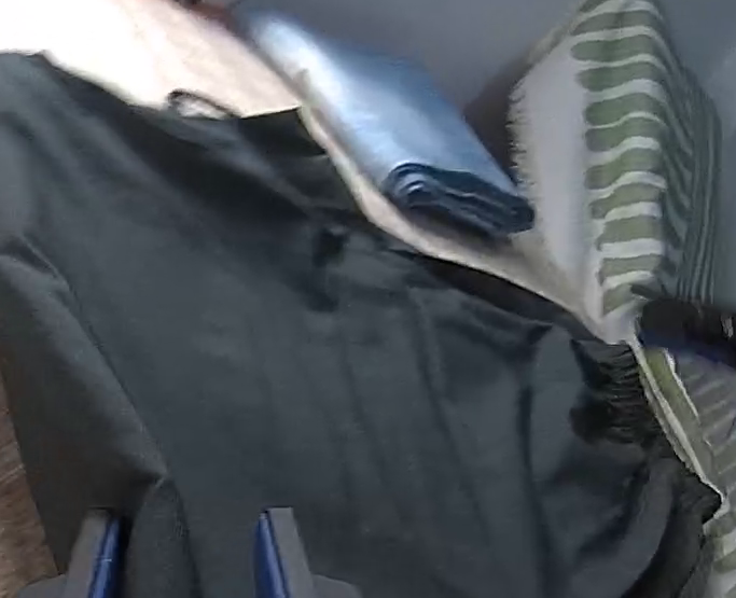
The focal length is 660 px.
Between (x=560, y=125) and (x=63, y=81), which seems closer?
(x=63, y=81)

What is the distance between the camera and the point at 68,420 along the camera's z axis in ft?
0.370

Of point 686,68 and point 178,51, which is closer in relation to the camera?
point 178,51

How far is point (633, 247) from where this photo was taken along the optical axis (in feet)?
2.548

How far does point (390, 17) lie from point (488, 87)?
0.183m

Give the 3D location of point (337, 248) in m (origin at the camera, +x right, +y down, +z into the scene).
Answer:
(-0.012, -0.021, 0.278)

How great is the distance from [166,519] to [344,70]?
0.436 meters

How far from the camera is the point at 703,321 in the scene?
261mm

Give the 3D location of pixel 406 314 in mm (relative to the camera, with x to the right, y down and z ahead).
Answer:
(17, 6, 283)

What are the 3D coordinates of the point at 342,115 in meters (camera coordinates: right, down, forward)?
(-0.014, -0.123, 0.434)

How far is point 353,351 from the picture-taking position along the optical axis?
238 millimetres

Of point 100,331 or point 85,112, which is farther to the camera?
point 85,112

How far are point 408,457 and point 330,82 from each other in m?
0.312

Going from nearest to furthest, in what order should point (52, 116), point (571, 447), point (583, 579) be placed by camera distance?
1. point (52, 116)
2. point (583, 579)
3. point (571, 447)

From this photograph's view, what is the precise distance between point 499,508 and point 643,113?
2.388 feet

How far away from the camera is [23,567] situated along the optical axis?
10.7 cm

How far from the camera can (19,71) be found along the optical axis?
0.645ft

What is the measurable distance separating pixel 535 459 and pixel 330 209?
14.3 cm

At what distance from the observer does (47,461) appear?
112mm

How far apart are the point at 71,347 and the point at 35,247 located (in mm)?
39

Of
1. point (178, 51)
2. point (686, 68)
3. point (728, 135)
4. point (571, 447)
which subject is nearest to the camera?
point (571, 447)

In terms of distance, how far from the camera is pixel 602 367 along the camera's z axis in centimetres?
36.9

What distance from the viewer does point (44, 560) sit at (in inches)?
4.37
